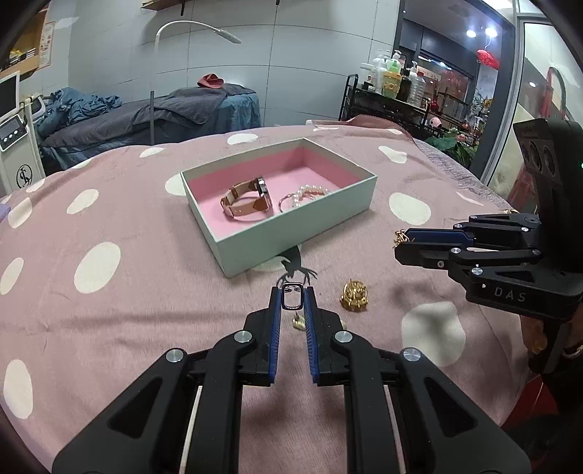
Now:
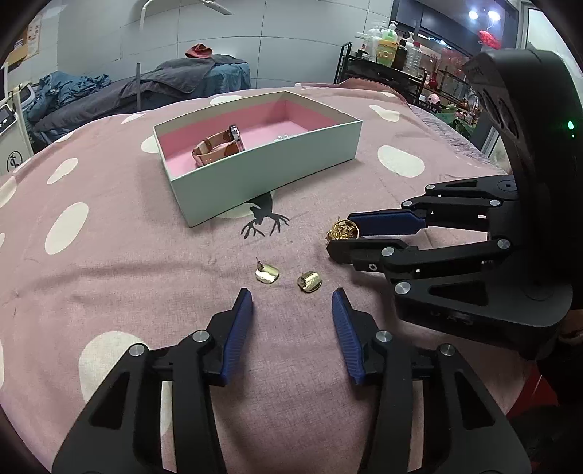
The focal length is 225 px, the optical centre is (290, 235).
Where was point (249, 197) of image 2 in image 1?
[280, 251]
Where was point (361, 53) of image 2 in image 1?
[367, 85]
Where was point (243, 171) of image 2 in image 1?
[277, 231]
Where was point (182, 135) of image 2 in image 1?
[208, 182]
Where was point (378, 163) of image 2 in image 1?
[389, 212]
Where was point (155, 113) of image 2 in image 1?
[175, 150]
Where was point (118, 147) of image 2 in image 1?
[141, 184]
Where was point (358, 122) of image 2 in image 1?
[373, 177]
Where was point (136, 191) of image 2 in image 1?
[169, 238]
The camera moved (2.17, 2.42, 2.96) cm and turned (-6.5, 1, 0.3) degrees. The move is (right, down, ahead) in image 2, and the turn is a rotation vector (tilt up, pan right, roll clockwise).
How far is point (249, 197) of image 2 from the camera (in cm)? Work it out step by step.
Match in image 1: (280, 251)
Lens distortion: small
Without the rotation = (280, 251) rotated by (6.5, -1, -0.3) degrees = (276, 226)
Shift in y = 226 − 197 = 29 px
Pixels from centre = 226 − 235 = -9 px
Depth = (focal length × move down − pixels from centre × move ahead) / shift = (225 × 2.42 − (-9) × 2.96) / 29 = (544.5 − (-26.64)) / 29 = 571.14 / 29 = 19.7 cm
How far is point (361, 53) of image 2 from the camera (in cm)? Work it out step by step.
Match in image 1: (367, 85)
Lens distortion: too large to triangulate
Depth by eye ≈ 67.1 cm
